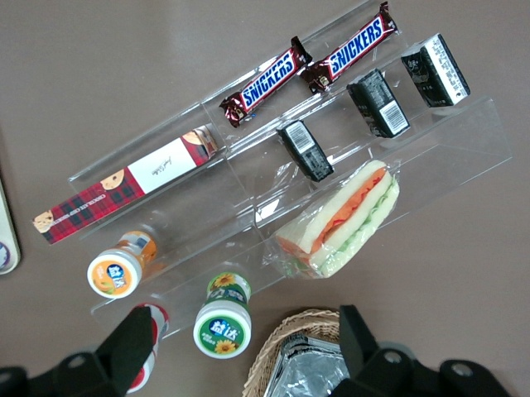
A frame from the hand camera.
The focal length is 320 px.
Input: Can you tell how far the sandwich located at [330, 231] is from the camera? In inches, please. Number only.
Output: 11.2
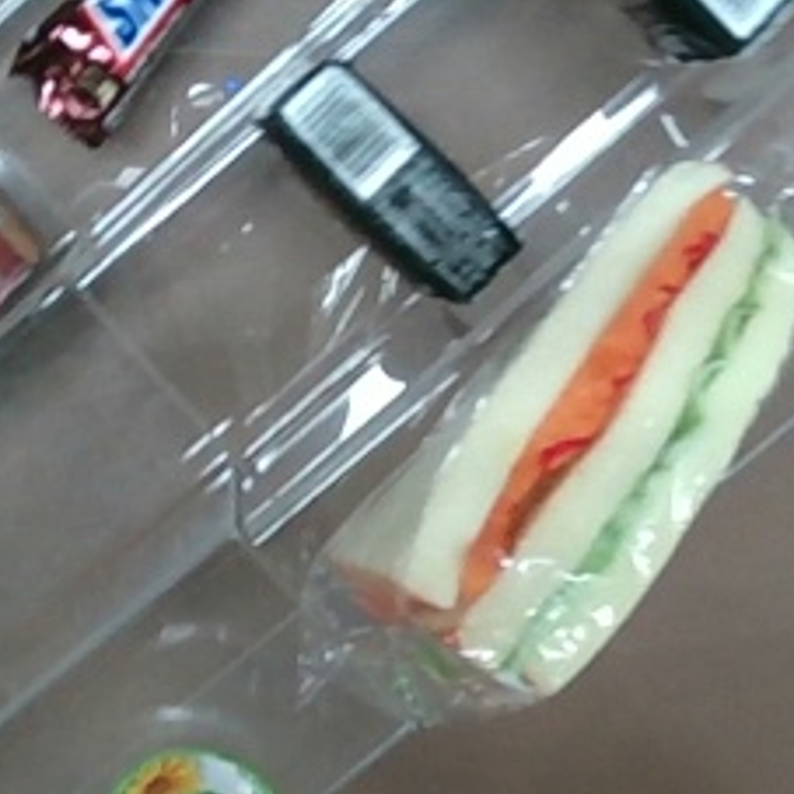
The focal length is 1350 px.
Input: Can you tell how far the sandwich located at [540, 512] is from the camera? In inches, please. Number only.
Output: 10.9
